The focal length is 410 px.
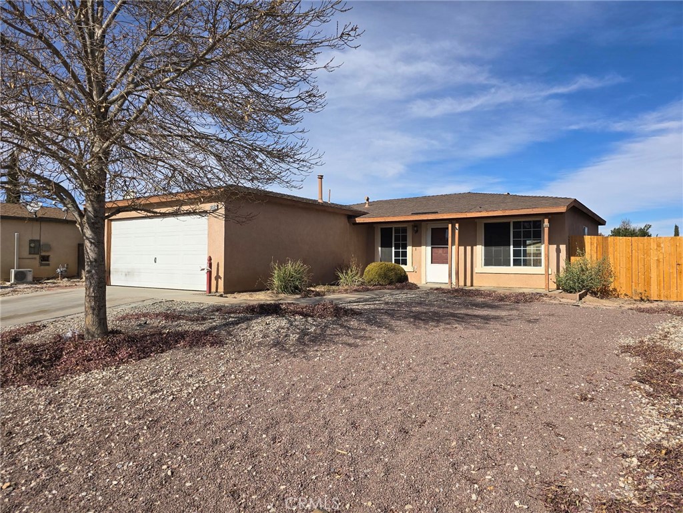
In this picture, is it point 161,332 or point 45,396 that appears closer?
point 45,396

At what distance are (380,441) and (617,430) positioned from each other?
6.22 feet

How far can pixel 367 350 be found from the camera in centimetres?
523

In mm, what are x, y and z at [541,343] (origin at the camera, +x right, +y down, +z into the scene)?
(2841, 1224, 5773)

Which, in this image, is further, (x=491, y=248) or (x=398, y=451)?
(x=491, y=248)

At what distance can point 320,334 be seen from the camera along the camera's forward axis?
6.06m

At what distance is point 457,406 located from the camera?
11.9ft

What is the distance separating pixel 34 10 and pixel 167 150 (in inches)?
84.4

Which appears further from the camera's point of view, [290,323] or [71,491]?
[290,323]

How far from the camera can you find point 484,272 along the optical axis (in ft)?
46.0

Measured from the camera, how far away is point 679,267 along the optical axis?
1105 centimetres

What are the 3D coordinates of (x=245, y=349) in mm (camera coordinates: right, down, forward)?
(-1246, 1211, 5301)

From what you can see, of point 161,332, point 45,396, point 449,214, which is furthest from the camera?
point 449,214

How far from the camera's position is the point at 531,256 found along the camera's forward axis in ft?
43.0

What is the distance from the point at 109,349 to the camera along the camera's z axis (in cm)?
523

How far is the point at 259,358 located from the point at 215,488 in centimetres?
243

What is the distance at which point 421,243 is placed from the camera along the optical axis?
50.6 feet

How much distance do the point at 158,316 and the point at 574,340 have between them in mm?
6930

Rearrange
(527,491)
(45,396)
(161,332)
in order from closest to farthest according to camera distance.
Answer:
(527,491) < (45,396) < (161,332)

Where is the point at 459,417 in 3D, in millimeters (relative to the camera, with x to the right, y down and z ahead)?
(992, 1352, 3432)

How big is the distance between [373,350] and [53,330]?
535cm

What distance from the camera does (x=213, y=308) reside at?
8422 millimetres

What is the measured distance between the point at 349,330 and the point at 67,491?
13.7 ft
